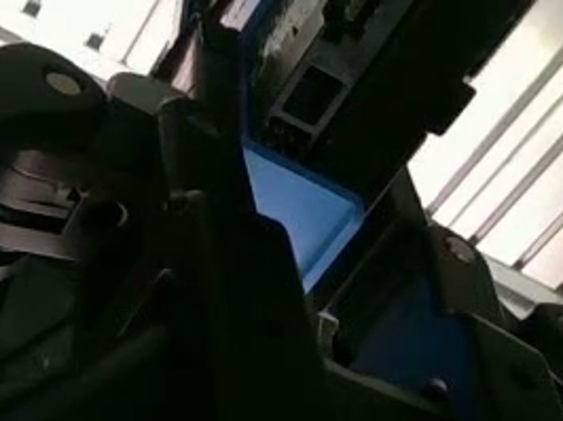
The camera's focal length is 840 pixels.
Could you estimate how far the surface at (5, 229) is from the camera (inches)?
4.1 inches
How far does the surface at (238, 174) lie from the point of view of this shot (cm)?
10.8 centimeters
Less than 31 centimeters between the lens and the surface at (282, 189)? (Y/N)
Y
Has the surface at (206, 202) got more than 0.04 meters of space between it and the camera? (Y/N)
Y
